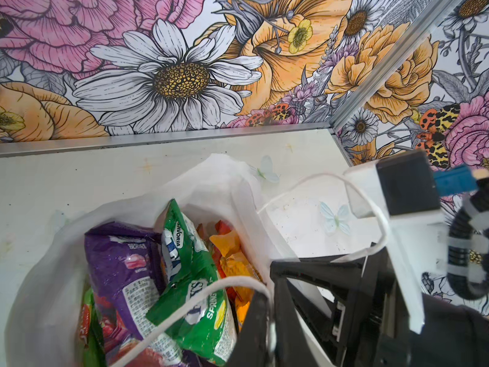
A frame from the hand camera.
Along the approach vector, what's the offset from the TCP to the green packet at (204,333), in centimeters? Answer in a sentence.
The along-axis distance from the fingertips to the green packet at (204,333) works out to 3.5 centimeters.
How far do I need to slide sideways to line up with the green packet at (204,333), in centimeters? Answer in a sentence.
Seen from the wrist camera, the green packet at (204,333) is offset from the fingertips by 5.3 centimeters left.
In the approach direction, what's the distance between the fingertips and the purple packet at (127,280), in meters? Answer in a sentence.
The approach-axis offset between the TCP and the purple packet at (127,280) is 0.067 meters.
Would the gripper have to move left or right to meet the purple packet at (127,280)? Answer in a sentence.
The purple packet at (127,280) lies to the gripper's left.
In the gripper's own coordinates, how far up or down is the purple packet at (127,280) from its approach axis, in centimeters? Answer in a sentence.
The up/down move of the end effector in its own frame that lines it up with the purple packet at (127,280) is 7.4 centimeters down.
